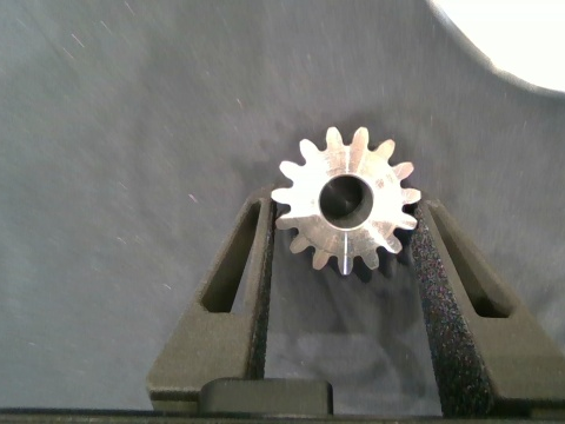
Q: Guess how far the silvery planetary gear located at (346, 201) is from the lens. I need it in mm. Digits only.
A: 119
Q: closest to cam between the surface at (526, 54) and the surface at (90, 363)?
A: surface at (526, 54)
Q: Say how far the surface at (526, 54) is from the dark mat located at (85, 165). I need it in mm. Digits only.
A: 155
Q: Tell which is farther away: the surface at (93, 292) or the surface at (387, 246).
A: surface at (93, 292)
